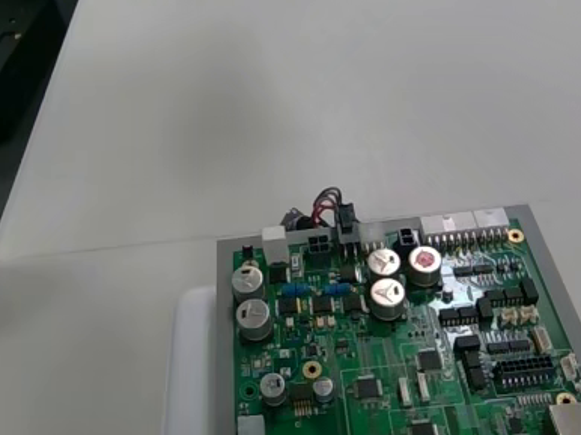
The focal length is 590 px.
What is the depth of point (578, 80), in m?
0.65
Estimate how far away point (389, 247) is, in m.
0.35
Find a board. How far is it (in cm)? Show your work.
Location: (450, 381)
Opposite edges: (233, 368), (568, 338)
Size in pixels = sqrt((568 - 233)**2 + (368 - 338)**2) = 336 px
Physical size ~ 17.3 cm
Distance from the camera = focal length * physical size / size in pixels = 590 * 17.3 / 336 = 30.4 cm
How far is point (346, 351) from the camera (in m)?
0.31
